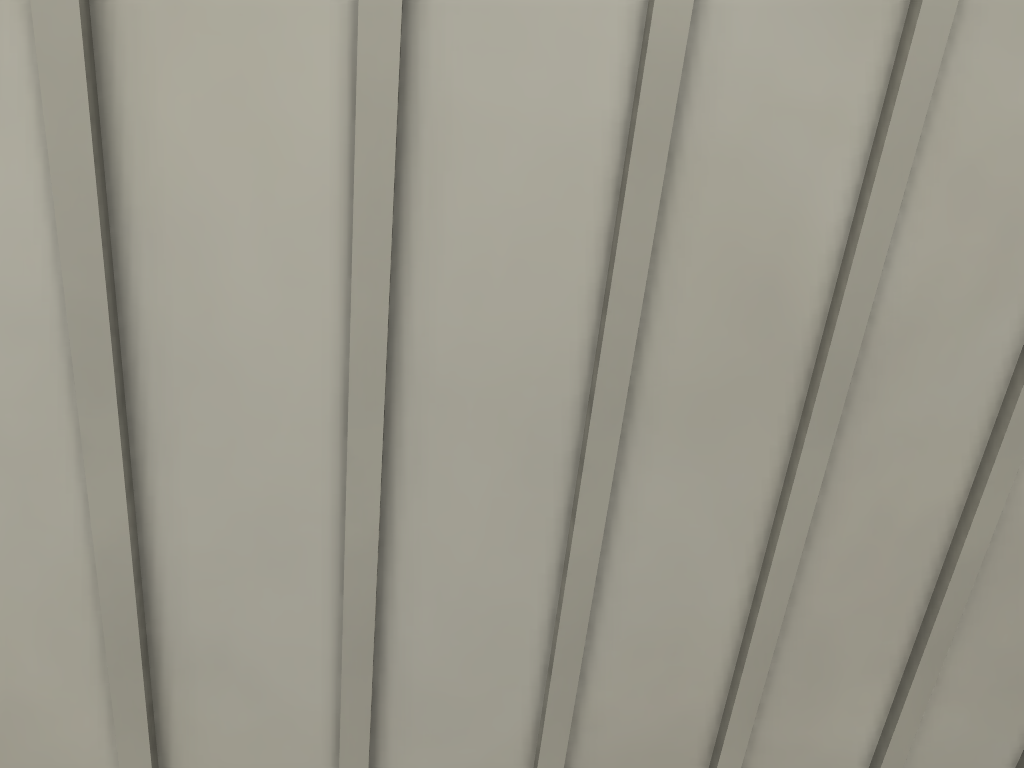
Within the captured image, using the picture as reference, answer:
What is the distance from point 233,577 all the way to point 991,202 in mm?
617

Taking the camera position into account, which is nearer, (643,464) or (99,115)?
(99,115)

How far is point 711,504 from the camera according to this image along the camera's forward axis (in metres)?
0.522

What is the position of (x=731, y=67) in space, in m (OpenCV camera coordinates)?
(0.139, -0.201, 0.415)

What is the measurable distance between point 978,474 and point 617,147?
41.1 cm

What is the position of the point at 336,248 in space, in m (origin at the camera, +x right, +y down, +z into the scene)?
(-0.113, -0.087, 0.421)

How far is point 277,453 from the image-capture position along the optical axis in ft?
1.516

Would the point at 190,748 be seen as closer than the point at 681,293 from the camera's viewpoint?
No

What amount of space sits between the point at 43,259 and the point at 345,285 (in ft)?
0.594

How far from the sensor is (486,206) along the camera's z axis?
1.392 ft

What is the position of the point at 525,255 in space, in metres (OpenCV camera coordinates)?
(0.009, -0.086, 0.438)

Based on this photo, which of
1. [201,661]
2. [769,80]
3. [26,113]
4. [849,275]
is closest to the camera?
[26,113]

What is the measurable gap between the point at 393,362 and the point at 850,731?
1.852ft

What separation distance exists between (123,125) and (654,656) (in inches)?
21.83

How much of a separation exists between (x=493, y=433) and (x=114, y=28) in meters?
0.334

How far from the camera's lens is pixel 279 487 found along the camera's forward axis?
1.544 feet

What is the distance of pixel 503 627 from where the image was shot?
1.760 feet

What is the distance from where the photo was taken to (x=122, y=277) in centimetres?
41.1

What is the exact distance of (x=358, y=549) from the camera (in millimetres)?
482

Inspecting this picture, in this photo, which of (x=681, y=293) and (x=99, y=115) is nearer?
(x=99, y=115)

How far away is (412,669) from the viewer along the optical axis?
539 millimetres

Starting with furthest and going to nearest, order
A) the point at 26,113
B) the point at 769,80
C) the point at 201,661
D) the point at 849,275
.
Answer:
the point at 201,661, the point at 849,275, the point at 769,80, the point at 26,113

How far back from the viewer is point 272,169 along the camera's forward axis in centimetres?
40.1
